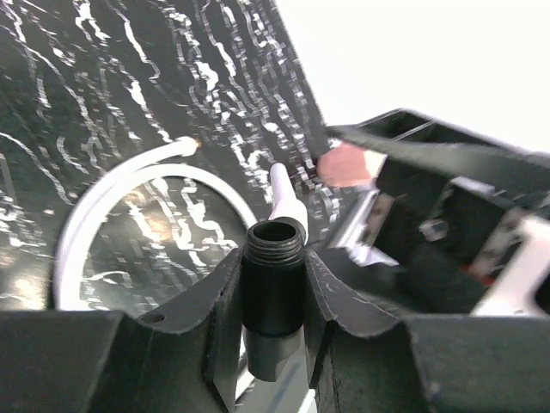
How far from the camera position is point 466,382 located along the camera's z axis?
30mm

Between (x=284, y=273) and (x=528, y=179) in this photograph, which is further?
(x=528, y=179)

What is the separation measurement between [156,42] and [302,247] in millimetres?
411

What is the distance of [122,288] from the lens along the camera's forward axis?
35.3cm

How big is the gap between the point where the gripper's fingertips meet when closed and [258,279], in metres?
0.03

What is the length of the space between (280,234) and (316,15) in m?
0.69

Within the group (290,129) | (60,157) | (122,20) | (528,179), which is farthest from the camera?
(290,129)

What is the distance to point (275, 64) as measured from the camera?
2.010 ft

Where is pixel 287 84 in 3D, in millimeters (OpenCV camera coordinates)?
(21, -236, 633)

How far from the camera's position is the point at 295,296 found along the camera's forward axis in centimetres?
12.6

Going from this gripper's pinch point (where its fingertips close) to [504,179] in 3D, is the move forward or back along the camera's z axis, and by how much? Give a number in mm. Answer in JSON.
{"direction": "forward", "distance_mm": 29}

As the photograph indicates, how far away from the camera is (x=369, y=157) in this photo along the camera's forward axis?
1.967 ft

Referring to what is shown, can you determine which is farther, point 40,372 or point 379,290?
point 379,290

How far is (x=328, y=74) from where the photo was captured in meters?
0.73

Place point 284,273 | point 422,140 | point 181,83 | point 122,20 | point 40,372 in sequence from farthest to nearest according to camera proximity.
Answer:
1. point 181,83
2. point 122,20
3. point 422,140
4. point 284,273
5. point 40,372

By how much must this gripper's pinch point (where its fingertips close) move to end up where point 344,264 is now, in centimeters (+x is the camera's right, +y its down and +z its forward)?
(5.1, 2.0, 9.4)

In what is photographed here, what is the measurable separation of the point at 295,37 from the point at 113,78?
425 mm

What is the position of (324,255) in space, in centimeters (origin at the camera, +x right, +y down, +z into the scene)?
(3.6, 3.4, 24.9)

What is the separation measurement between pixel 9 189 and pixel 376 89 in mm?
648

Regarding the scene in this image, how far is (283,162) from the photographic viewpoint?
589 mm

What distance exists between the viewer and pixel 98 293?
0.34m

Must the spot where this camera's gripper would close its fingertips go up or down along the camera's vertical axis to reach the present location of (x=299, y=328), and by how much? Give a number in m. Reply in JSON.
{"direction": "down", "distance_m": 0.029}

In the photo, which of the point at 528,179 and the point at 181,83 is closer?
the point at 528,179

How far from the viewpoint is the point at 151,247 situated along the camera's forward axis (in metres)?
0.39

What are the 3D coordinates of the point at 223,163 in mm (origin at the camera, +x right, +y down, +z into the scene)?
(-76, -67, 486)

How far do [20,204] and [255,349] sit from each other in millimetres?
279

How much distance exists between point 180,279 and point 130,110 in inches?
8.16
